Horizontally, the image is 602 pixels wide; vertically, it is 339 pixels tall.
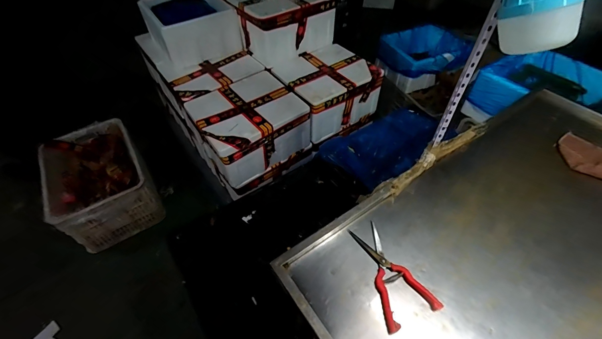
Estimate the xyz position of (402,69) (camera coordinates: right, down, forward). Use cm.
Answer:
(61.5, -60.3, 180.9)

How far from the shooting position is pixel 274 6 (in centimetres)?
145.9

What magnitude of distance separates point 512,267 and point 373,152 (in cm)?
67.7

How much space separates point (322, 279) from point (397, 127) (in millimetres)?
838

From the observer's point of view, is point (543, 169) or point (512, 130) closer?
point (543, 169)

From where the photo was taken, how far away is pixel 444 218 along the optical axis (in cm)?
70.5

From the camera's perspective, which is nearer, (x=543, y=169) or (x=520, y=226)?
(x=520, y=226)

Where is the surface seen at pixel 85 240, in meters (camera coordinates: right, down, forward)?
(-1.073, 0.351, 1.489)

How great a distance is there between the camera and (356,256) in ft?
2.106

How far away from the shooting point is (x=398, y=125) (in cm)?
126.1

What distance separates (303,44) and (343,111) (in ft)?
1.411

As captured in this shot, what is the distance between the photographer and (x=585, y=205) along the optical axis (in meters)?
0.715

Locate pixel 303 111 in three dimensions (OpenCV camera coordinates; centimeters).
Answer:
(1.1, -25.2, 130.8)

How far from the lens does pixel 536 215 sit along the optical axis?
69.6 cm

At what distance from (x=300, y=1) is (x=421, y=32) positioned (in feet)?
3.063

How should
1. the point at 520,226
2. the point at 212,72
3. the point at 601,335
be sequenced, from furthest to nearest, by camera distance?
1. the point at 212,72
2. the point at 520,226
3. the point at 601,335

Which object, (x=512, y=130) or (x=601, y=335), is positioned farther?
(x=512, y=130)

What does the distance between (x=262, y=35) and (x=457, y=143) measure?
3.443ft

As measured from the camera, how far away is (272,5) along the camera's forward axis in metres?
1.469

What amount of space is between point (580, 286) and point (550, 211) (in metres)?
0.174

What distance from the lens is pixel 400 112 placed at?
4.419ft

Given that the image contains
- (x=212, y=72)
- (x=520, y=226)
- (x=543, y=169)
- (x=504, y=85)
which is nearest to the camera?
(x=520, y=226)

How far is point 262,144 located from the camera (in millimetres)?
1268
